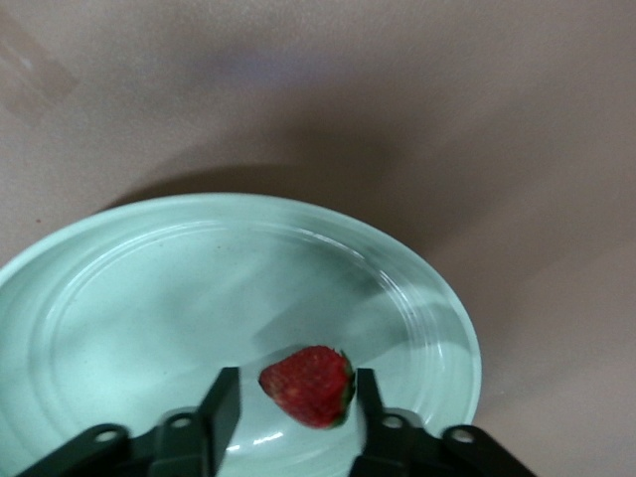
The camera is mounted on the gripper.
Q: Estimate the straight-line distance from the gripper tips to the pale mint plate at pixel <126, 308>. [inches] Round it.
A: 3
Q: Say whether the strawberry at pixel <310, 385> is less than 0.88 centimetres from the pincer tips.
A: no
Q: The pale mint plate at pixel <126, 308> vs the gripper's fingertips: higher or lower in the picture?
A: higher
